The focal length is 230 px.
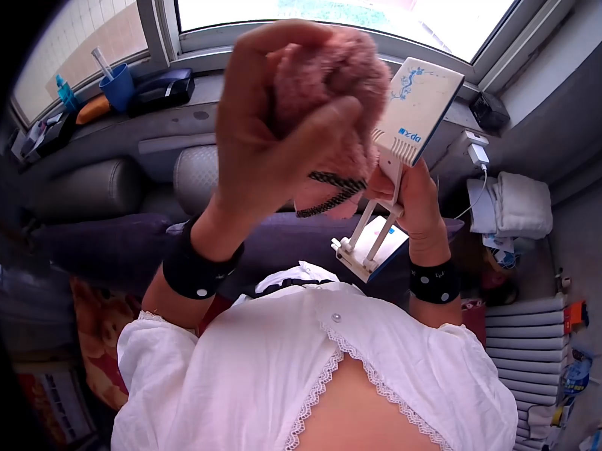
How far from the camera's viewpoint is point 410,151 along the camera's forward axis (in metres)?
0.155

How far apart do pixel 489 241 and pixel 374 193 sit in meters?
0.596

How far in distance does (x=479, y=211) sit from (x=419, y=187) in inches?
22.45

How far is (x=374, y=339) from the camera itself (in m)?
0.180

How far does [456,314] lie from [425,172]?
212mm

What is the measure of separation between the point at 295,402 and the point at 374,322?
11.2 centimetres

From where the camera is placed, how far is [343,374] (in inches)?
6.02

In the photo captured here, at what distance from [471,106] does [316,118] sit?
63.9 cm

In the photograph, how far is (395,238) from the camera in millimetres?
309

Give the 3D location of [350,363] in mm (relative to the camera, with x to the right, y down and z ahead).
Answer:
(36, 114, 163)

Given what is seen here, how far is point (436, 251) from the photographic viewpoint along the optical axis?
0.226m

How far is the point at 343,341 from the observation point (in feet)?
0.559

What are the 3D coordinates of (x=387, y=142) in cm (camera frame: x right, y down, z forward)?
(6.7, -6.7, 16.7)

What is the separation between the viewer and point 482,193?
552 millimetres

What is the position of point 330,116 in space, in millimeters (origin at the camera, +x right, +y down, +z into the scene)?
(11, -46, 89)

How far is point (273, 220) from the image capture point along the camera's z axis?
0.452 meters

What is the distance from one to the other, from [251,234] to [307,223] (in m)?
0.115

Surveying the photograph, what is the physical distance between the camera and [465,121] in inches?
16.70
